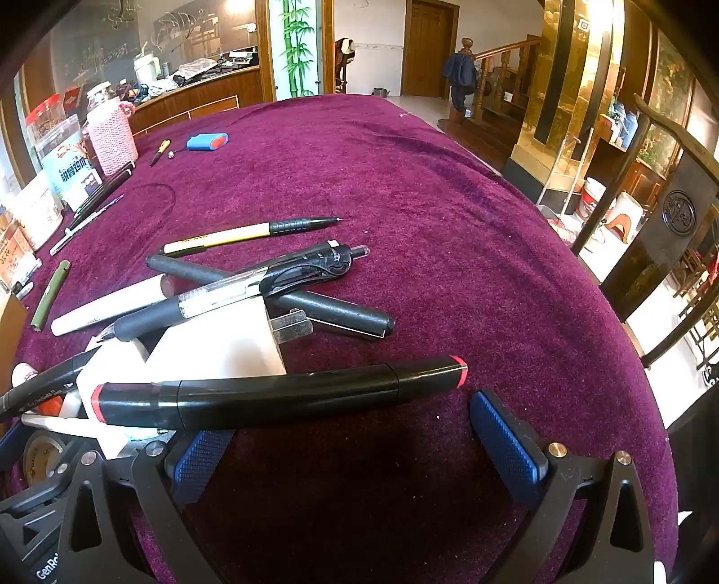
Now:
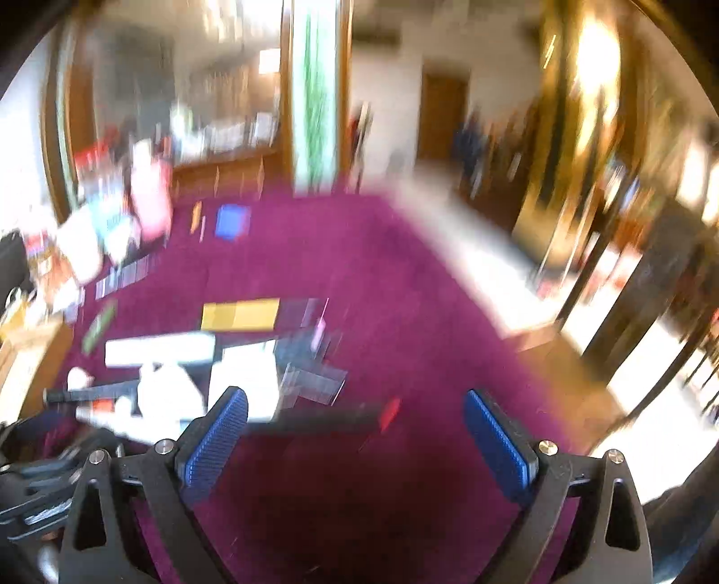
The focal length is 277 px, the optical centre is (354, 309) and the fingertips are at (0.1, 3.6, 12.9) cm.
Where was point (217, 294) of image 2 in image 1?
[185, 229]
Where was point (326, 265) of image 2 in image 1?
[326, 177]
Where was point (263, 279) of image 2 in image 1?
[243, 202]
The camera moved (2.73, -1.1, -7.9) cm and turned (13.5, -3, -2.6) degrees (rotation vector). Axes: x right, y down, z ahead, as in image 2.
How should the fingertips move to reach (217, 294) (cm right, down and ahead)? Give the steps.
Same point in image 1: (185, 229)
Lens distortion: too large to triangulate
Depth by eye ≈ 30.6 cm
Right of the camera ≈ -16.6 cm
Down from the camera ≈ -1.8 cm
From the fingertips = (right, down, depth) - fingertips = (-16.6, -1.8, 30.6) - (0.1, 3.6, 12.9) = (-16.7, -5.4, 17.7) cm
Between the fingers? no
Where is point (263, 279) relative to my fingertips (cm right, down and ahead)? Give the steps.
Same point in image 1: (243, 202)
Lens distortion: too large to triangulate
Depth by eye ≈ 33.2 cm
Right of the camera ≈ -11.4 cm
Down from the camera ≈ -3.8 cm
From the fingertips = (right, down, depth) - fingertips = (-11.4, -3.8, 33.2) - (0.1, 3.6, 12.9) = (-11.5, -7.4, 20.3) cm
Between the fingers? no
